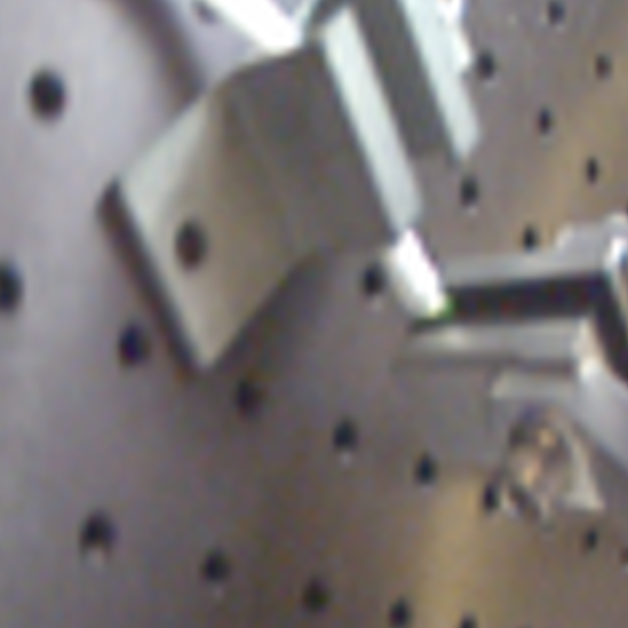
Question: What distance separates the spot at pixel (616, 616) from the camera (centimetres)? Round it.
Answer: 24 centimetres, roughly.

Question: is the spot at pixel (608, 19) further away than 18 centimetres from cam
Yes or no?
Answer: Yes.

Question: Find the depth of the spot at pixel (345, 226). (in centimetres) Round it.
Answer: I'd estimate 14 centimetres.

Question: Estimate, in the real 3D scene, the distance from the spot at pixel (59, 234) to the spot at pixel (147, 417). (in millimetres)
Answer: 28 millimetres or so.

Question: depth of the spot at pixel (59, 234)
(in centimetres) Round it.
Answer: Maybe 13 centimetres.

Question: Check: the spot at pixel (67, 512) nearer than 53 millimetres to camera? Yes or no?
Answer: No.

